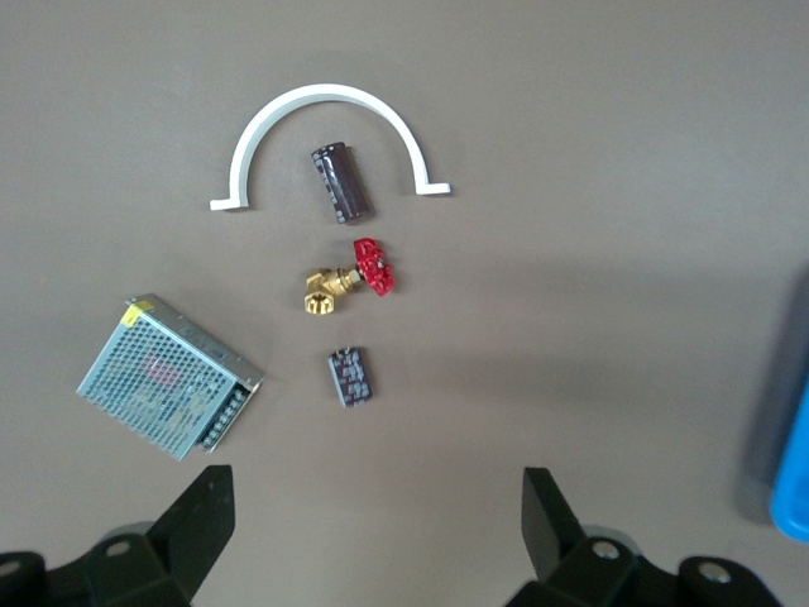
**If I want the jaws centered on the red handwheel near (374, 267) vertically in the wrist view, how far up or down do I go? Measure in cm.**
Estimate: 7.5 centimeters up.

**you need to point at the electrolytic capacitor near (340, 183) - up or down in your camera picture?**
Up, in the image.

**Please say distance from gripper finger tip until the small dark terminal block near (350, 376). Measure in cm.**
Something like 27.0 centimeters.

